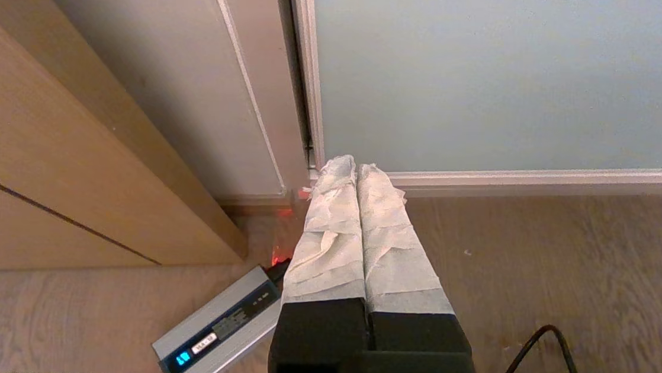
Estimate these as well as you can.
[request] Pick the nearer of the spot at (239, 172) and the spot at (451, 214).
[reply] spot at (239, 172)
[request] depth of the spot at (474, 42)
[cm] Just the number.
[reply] 46.0
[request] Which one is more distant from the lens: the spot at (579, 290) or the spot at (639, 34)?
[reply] spot at (579, 290)
